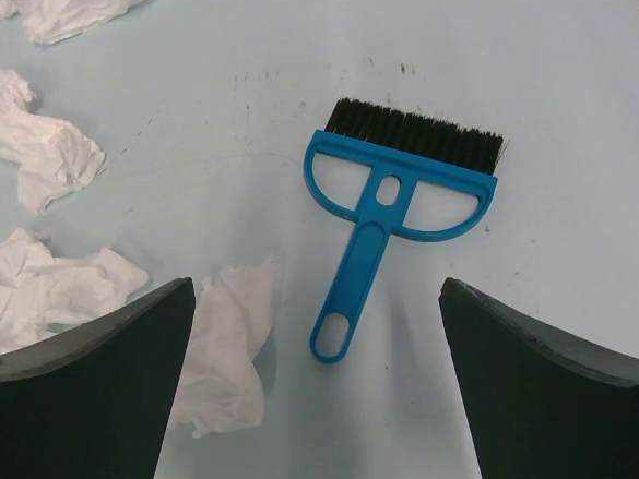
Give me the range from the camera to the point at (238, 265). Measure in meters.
0.224 meters
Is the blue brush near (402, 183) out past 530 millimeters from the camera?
no
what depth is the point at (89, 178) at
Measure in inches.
10.1 inches
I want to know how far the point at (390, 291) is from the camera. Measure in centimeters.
21.2 centimeters
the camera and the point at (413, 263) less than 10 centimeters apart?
no
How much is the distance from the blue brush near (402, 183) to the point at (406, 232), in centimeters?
3.1 centimeters
